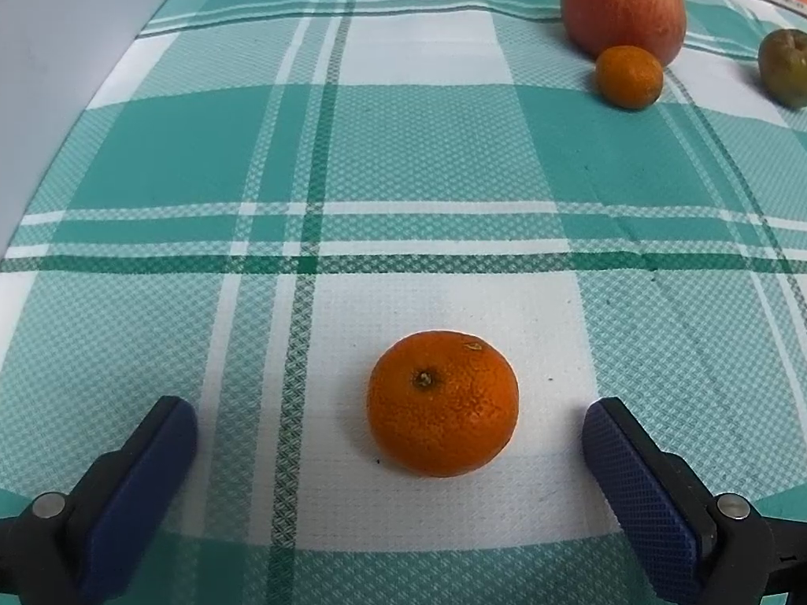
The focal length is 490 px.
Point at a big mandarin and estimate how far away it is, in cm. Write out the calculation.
Pixel: (442, 404)
Endpoints: (365, 404), (519, 404)
Apparent size = 519 − 365 = 154 px
Physical size ≈ 3.2 cm
Depth = focal length × physical size ÷ apparent size = 490 × 3.2 ÷ 154 = 10.2 cm
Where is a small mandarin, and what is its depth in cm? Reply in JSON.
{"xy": [629, 75], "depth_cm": 17.7}
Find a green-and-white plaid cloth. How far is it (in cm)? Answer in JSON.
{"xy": [393, 156], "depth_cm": 17.0}
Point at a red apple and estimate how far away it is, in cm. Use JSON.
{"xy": [623, 3], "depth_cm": 18.2}
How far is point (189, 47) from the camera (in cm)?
23.2
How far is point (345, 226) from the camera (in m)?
0.151
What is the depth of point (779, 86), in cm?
20.0
